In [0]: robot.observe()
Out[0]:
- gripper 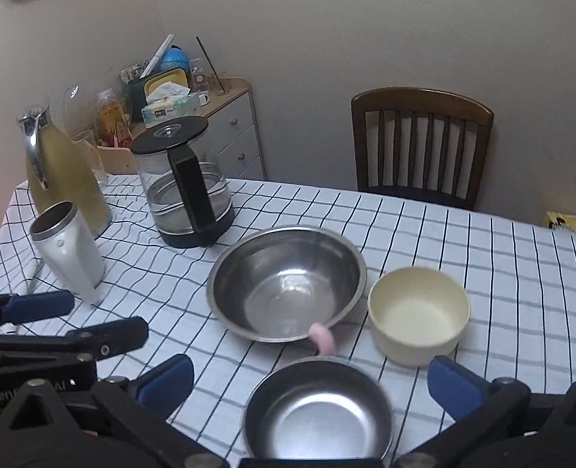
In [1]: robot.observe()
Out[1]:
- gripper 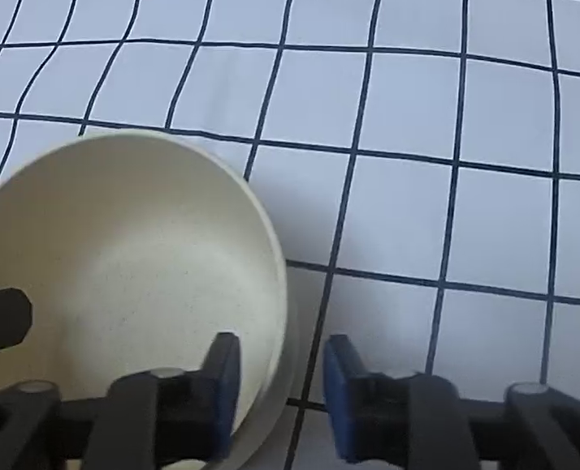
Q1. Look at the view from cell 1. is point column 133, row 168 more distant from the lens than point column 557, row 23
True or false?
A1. False.

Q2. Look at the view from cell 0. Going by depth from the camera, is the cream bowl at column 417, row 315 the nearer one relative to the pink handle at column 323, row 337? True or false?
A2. False.

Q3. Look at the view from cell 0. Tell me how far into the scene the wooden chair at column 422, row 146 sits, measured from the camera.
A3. 115.5 centimeters.

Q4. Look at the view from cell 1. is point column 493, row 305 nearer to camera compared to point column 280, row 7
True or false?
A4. True.

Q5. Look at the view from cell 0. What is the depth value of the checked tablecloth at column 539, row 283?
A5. 42.0 centimeters.

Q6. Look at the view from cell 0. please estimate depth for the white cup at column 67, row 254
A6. 45.3 centimeters.

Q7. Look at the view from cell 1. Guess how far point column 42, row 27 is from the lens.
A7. 28.2 centimeters.

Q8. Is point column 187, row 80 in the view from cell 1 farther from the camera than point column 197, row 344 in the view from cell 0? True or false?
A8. False.

